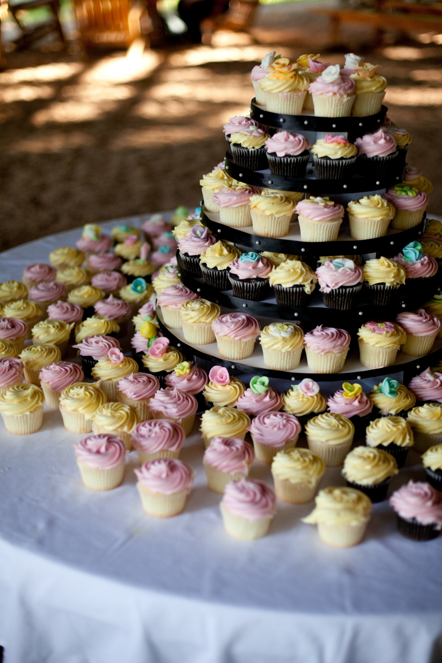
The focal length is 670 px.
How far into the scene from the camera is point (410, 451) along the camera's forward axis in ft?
7.59

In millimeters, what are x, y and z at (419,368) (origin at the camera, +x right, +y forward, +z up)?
(720, 2426, -134)

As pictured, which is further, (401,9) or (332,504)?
(401,9)

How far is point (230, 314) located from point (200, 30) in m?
11.3

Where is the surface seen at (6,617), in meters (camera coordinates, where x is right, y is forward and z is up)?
(-0.62, 1.92, -0.82)

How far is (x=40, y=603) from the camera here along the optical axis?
1.85 metres

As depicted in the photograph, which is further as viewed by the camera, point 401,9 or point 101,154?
point 401,9

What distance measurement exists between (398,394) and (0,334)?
1648 mm

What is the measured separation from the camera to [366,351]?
232cm

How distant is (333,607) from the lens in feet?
5.54

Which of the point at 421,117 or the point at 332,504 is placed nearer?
the point at 332,504

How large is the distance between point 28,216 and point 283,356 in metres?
4.59

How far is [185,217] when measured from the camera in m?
4.09

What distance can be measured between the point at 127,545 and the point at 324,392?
3.00ft

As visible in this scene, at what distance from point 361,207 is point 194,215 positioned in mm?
914

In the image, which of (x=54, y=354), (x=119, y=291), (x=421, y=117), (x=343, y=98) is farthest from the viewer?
(x=421, y=117)

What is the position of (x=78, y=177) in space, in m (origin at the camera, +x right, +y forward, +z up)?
(-1.52, 7.16, 1.65)

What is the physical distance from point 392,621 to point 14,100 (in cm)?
925

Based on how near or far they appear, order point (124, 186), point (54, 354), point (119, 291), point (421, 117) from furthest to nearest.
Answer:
1. point (421, 117)
2. point (124, 186)
3. point (119, 291)
4. point (54, 354)

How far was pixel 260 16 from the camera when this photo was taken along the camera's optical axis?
47.0ft

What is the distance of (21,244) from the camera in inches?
229

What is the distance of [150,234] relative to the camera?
407 cm

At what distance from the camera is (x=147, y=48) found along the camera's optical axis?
1166 cm
